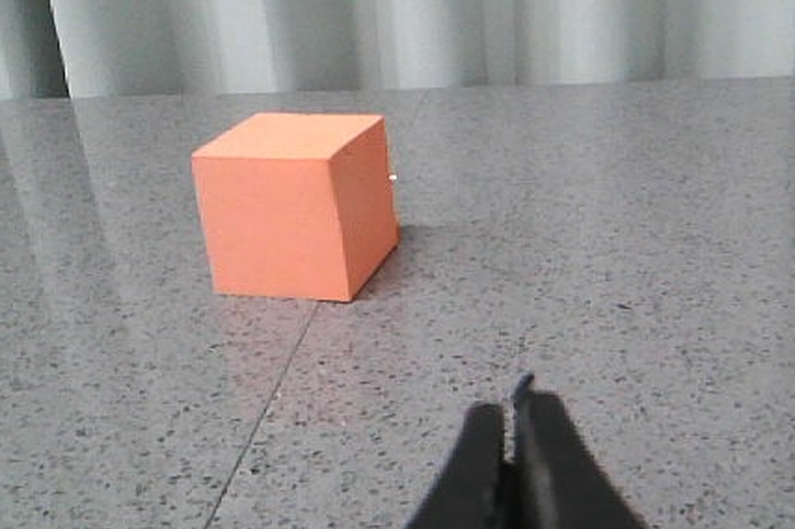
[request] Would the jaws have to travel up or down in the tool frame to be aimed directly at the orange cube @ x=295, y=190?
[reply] down
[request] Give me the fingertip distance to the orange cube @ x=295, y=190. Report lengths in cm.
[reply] 26.2
